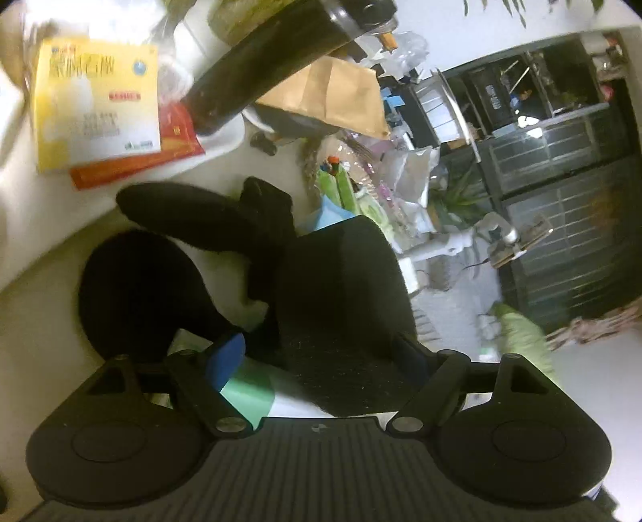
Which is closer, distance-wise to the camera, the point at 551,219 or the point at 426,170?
the point at 426,170

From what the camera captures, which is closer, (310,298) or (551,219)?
(310,298)

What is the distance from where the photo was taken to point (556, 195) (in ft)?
5.518

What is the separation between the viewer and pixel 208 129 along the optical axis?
27.7 cm

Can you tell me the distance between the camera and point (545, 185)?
65.42 inches

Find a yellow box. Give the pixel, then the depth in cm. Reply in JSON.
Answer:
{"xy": [96, 104], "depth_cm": 14.1}

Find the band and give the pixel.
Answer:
[193, 213]

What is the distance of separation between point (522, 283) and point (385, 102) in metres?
2.165

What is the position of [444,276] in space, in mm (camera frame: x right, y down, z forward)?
(708, 45, 1545)

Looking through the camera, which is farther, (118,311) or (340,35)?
(340,35)

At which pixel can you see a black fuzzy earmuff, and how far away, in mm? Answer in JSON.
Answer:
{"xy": [333, 305], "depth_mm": 134}

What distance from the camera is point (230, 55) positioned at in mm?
217

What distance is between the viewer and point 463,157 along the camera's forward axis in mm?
1224

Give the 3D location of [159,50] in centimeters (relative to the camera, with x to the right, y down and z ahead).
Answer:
(-13.9, -19.2, 18.1)

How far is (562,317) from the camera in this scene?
2.007 metres

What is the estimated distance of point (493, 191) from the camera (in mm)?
1806

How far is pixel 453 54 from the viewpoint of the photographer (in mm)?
943

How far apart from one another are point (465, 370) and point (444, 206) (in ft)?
5.655

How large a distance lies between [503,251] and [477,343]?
1342 mm

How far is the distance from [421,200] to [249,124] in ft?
1.591
